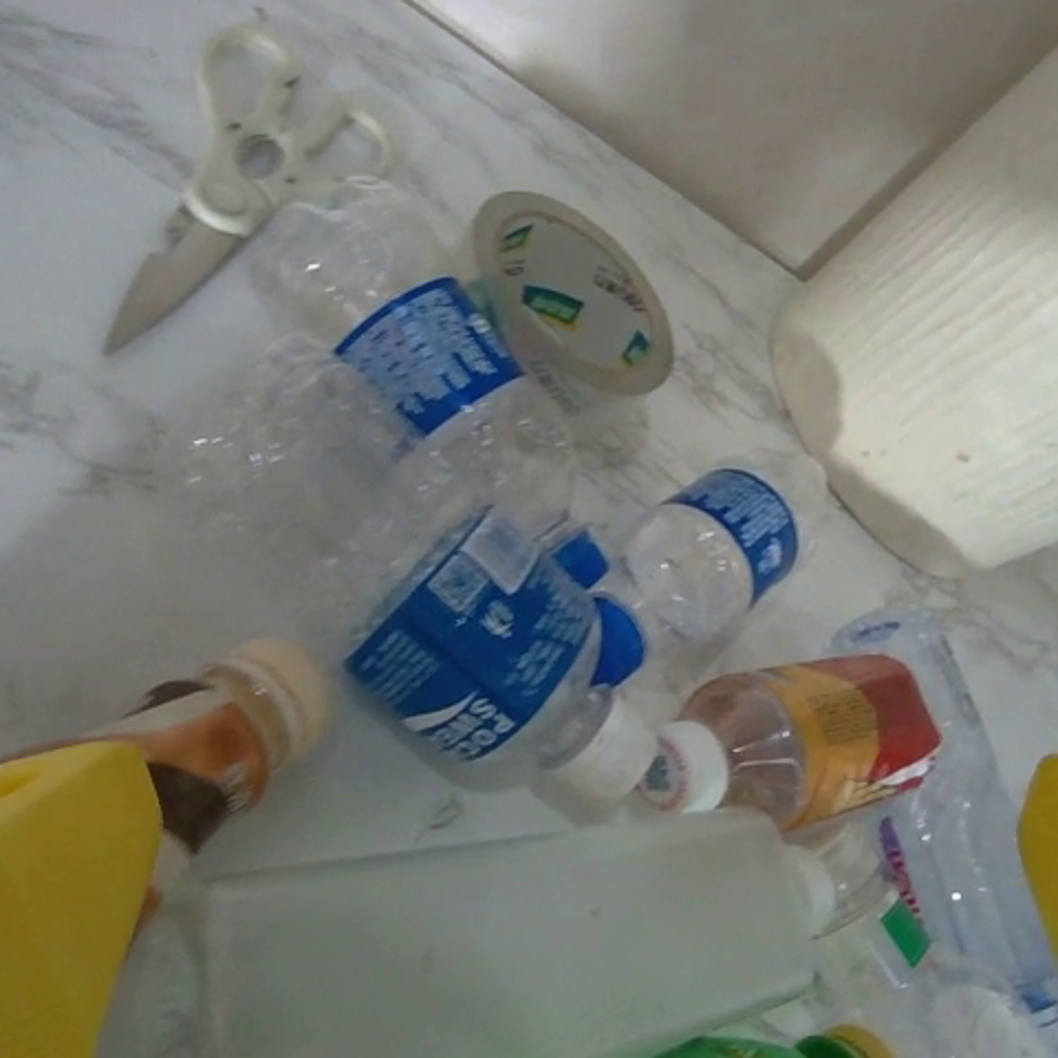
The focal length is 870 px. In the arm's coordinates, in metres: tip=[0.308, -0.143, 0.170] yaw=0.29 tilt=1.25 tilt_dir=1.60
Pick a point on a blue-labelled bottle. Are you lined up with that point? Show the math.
Blue-labelled bottle: pixel (483, 649)
Going straight down, the gripper lands at: (248, 939)
Offset right in the image ≈ 0.043 m
Offset up in the image ≈ 0.076 m
Image right, in the arm's axes = (cos(yaw), sin(yaw)) = (cos(0.29), sin(0.29)) = (0.958, 0.286)
Image up, in the arm's axes = (-sin(yaw), cos(yaw)) = (-0.286, 0.958)
Move = offset right · image right + offset up · image up = 0.043 · (0.958, 0.286) + 0.076 · (-0.286, 0.958) = (0.019, 0.085) m
Goal = tip + move = (0.308, -0.143) + (0.019, 0.085) = (0.327, -0.058) m
Length of the move = √(0.019² + 0.085²) = 0.087 m
Lined up (within 0.02 m)? 0.087 ≥ 0.02, so no
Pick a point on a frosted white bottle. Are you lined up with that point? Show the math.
Frosted white bottle: pixel (519, 926)
Going straight down, the gripper lands at: (248, 939)
Offset right in the image ≈ 0.059 m
Offset up in the image ≈ 0.009 m
Image right, in the arm's axes = (cos(yaw), sin(yaw)) = (cos(0.29), sin(0.29)) = (0.958, 0.286)
Image up, in the arm's axes = (-sin(yaw), cos(yaw)) = (-0.286, 0.958)
Move = offset right · image right + offset up · image up = 0.059 · (0.958, 0.286) + 0.009 · (-0.286, 0.958) = (0.054, 0.025) m
Goal = tip + move = (0.308, -0.143) + (0.054, 0.025) = (0.362, -0.118) m
Length of the move = √(0.054² + 0.025²) = 0.060 m
Lined up (within 0.02 m)? 0.060 ≥ 0.02, so no
